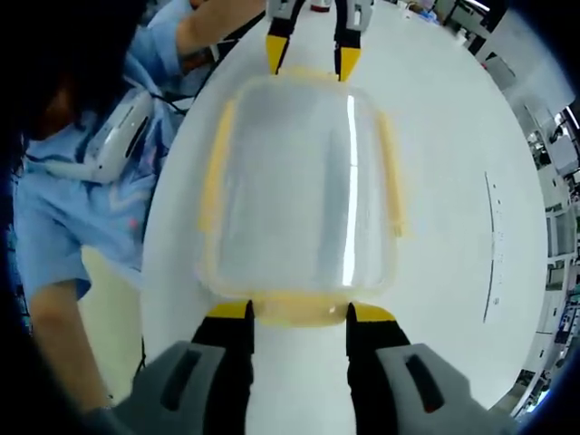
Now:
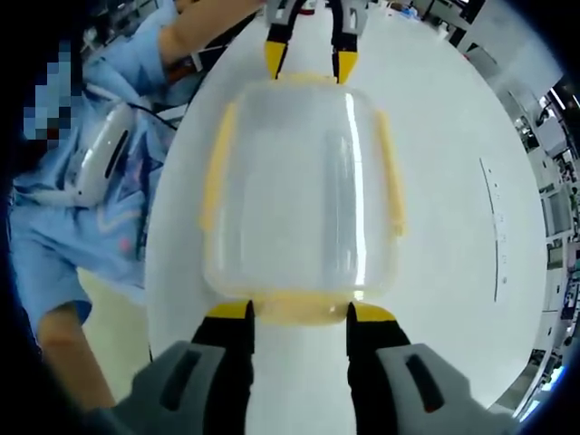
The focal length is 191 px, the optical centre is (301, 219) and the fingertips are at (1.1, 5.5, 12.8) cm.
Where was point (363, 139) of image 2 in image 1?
[363, 139]
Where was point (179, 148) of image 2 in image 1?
[184, 140]
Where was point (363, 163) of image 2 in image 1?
[363, 165]
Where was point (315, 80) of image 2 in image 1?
[317, 77]
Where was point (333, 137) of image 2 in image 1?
[333, 137]
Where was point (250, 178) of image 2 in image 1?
[247, 173]
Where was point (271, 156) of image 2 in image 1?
[269, 153]
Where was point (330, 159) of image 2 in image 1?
[330, 160]
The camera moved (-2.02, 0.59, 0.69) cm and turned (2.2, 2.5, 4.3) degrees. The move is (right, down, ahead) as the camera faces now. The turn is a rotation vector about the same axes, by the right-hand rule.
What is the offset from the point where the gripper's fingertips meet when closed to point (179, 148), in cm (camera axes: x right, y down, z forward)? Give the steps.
Match in image 1: (184, 140)
Lens distortion: too large to triangulate
Estimated depth: about 21.4 cm
Right of the camera: about -17.0 cm
Down from the camera: about -10.0 cm
From the fingertips = (right, down, depth) - fingertips = (-17.0, -10.0, 21.4) - (1.1, 5.5, 12.8) = (-18.1, -15.5, 8.6) cm
If I closed now, would that point be between the fingertips? no
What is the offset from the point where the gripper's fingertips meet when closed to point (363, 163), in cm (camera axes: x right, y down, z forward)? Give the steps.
Match in image 1: (363, 165)
Lens distortion: too large to triangulate
Estimated depth: about 22.3 cm
Right of the camera: about 7.8 cm
Down from the camera: about -7.0 cm
From the fingertips = (right, down, depth) - fingertips = (7.8, -7.0, 22.3) - (1.1, 5.5, 12.8) = (6.7, -12.5, 9.5) cm
If I closed now, would that point be between the fingertips? no
